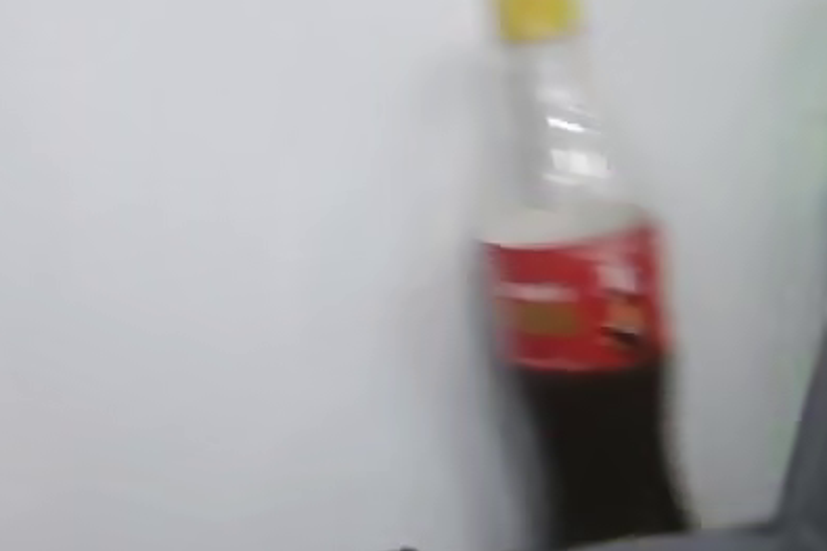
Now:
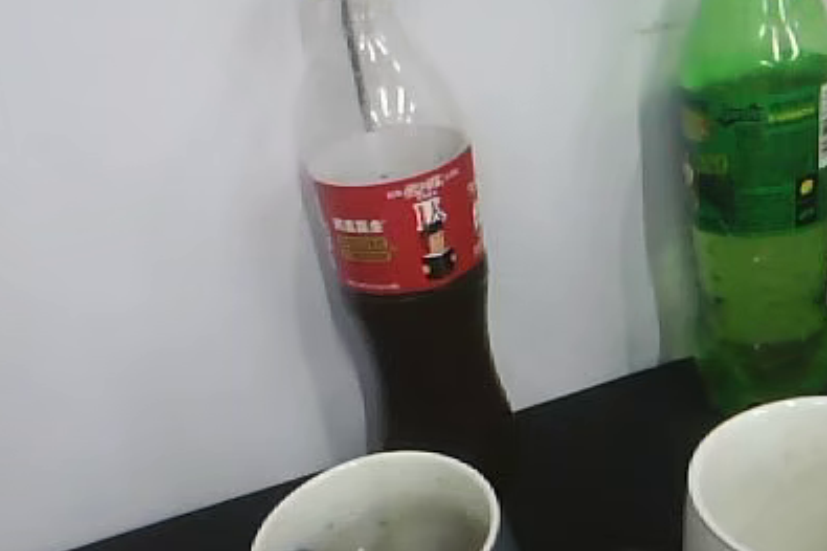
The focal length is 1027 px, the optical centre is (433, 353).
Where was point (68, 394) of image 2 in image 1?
[203, 484]
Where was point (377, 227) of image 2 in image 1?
[563, 293]
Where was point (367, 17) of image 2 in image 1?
[555, 73]
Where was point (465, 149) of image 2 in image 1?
[656, 220]
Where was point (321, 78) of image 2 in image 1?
[498, 148]
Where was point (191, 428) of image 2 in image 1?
[329, 531]
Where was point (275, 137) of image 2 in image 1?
[443, 212]
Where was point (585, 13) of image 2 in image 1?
[770, 95]
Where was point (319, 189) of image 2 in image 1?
[495, 256]
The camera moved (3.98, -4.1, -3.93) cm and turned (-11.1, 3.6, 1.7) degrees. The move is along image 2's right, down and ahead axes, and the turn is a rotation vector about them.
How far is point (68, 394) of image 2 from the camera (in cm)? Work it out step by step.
In image 1: (203, 484)
Lens distortion: small
Without the rotation = (203, 484) rotated by (11.1, -3.6, -1.7) degrees = (137, 292)
Shift in y = 292 - 394 = -102 px
Pixels from centre = 292 - 353 = -61 px
Depth = (focal length * move down - pixels from centre * move ahead) / shift = (1027 * (-4.1) - (-61) * (-3.93)) / (-102) = (-4210.7 - 239.73) / (-102) = -4450.43 / (-102) = 43.6 cm
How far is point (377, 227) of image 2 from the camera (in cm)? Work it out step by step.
In image 1: (563, 293)
Lens distortion: small
Without the rotation = (563, 293) rotated by (11.1, -3.6, -1.7) degrees = (496, 86)
Shift in y = 86 - 227 = -141 px
Pixels from centre = 86 - 353 = -267 px
Depth = (focal length * move down - pixels from centre * move ahead) / shift = (1027 * (-4.1) - (-267) * (-3.93)) / (-141) = (-4210.7 - 1049.31) / (-141) = -5260.01 / (-141) = 37.3 cm
